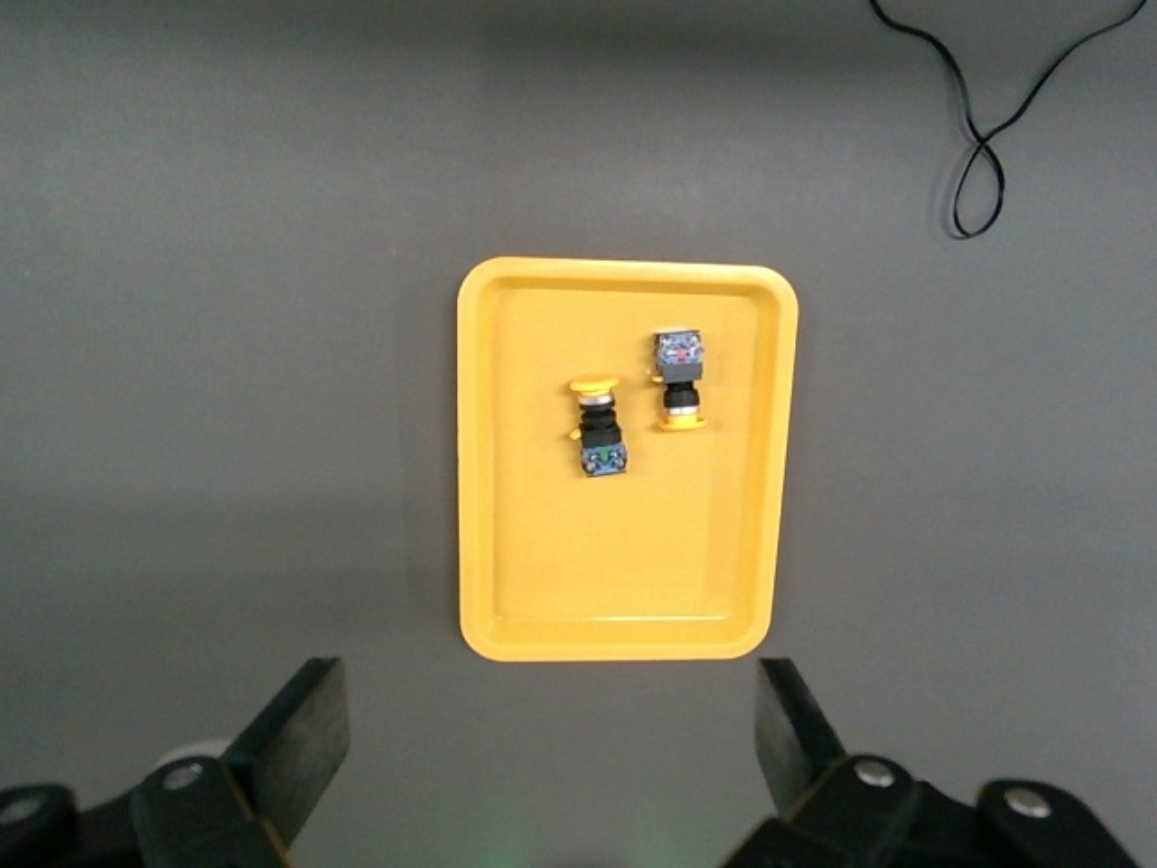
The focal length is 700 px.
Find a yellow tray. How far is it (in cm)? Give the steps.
Position in the image: (648, 561)
Endpoints: (627, 263), (627, 659)
Size in pixels = 659 − 263 = 396 px
Physical size ≈ 33.5 cm
Distance = focal length × physical size / size in pixels = 700 × 33.5 / 396 = 59.2 cm
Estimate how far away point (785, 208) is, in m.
0.564
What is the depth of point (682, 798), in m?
0.669
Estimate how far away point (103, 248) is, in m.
0.534
